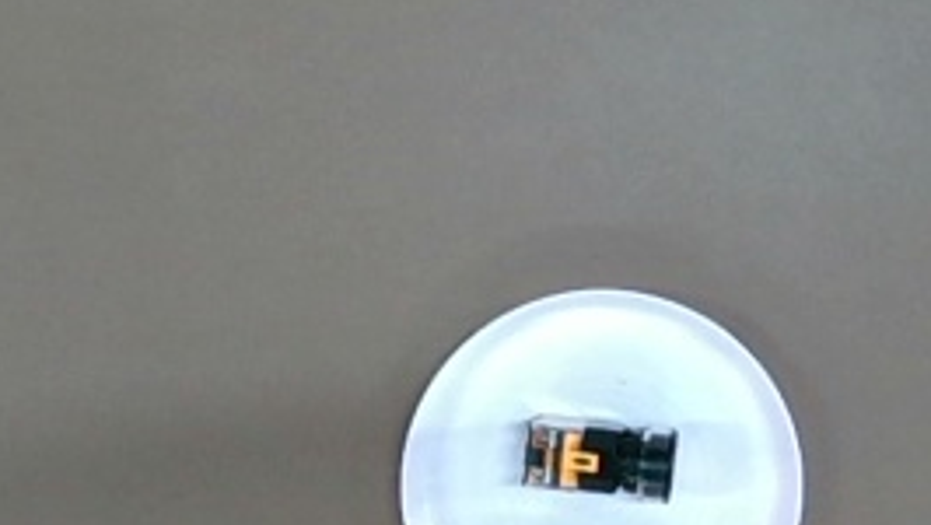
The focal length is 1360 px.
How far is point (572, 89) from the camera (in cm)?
61.4
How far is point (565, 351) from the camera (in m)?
0.629
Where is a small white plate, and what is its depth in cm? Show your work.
Location: (635, 358)
Endpoints: (404, 486), (799, 486)
Span in pixels = 799 − 404 = 395 px
Physical span ≈ 18.3 cm
Distance from the camera = focal length × physical span ÷ span in pixels = 1360 × 18.3 ÷ 395 = 63.0 cm
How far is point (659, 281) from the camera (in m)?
0.626
